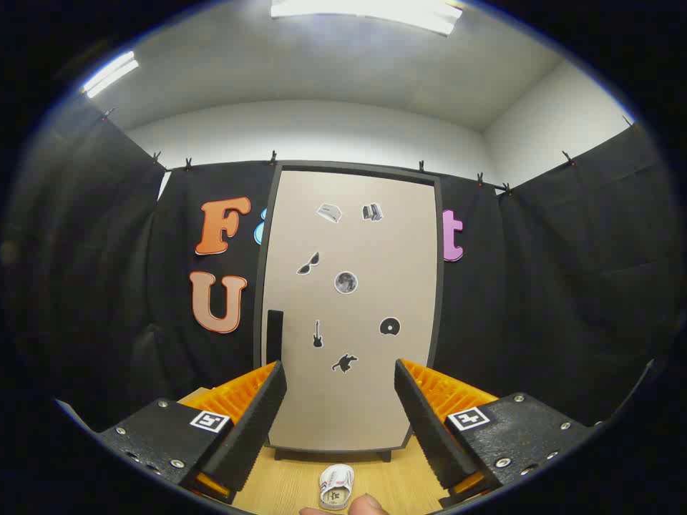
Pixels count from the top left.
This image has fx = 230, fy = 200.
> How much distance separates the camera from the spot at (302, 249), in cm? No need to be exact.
45 centimeters.
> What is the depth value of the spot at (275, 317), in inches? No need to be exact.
15 inches.
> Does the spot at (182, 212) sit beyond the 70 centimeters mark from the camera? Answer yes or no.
Yes.
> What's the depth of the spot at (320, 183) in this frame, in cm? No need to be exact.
48 centimeters.
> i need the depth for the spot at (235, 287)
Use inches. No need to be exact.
36 inches.
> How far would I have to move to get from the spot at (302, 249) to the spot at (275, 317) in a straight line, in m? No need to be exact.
0.16 meters.
